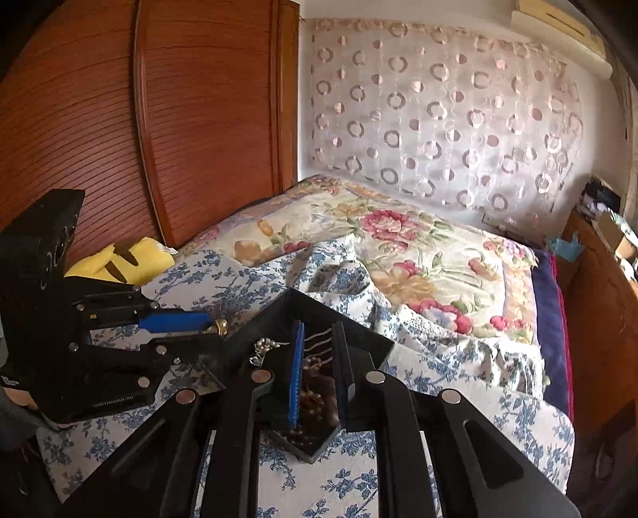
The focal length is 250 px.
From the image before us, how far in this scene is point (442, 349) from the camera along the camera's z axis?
518 mm

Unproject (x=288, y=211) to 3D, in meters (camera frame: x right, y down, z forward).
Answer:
(-0.129, -0.247, 1.044)

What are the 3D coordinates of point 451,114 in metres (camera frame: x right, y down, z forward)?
(0.971, -1.114, 1.324)

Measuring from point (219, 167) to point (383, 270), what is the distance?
0.81m

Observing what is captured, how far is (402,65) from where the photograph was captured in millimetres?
1276

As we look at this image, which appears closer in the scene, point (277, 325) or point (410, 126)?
point (277, 325)

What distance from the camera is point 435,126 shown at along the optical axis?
4.751 ft

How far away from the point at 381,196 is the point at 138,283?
1.21 m

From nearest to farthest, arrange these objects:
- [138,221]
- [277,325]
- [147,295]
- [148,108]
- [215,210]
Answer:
1. [277,325]
2. [147,295]
3. [148,108]
4. [138,221]
5. [215,210]

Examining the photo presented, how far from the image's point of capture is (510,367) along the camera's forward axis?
0.47 m

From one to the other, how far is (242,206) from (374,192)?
2.419 ft

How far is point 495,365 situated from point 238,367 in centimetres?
60.0

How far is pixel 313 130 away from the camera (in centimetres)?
197.6

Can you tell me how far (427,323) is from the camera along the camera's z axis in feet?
1.98

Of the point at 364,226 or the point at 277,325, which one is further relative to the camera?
the point at 364,226

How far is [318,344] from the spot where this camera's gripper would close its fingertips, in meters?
0.12

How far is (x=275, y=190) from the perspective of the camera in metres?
1.34

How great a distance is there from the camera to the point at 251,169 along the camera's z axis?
1.12 meters

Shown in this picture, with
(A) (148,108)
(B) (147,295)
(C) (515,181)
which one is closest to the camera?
(B) (147,295)

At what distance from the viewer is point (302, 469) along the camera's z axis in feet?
0.53

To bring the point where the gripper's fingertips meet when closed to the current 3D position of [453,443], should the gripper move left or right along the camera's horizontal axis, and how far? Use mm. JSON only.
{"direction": "right", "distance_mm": 37}

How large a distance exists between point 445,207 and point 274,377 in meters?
2.05

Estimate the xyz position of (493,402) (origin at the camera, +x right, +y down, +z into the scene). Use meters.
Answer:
(0.199, 0.151, 0.194)

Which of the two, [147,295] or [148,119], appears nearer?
[147,295]

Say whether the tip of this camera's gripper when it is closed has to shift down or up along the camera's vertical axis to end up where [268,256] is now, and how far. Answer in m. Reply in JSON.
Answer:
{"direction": "up", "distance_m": 0.079}

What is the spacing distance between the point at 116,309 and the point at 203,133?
0.94m

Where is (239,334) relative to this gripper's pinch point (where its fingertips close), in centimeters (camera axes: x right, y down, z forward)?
(-7.6, 2.6, 9.0)
